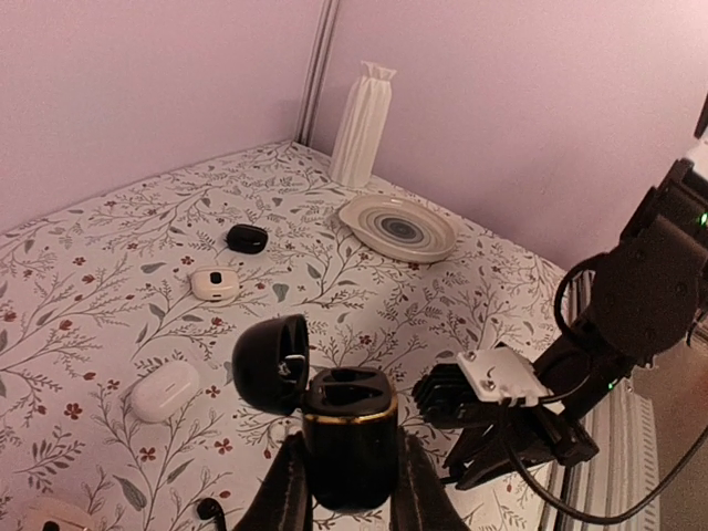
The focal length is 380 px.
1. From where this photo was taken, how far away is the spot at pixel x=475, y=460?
roughly 0.240 m
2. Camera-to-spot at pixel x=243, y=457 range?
roughly 0.263 m
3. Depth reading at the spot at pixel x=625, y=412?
roughly 0.380 m
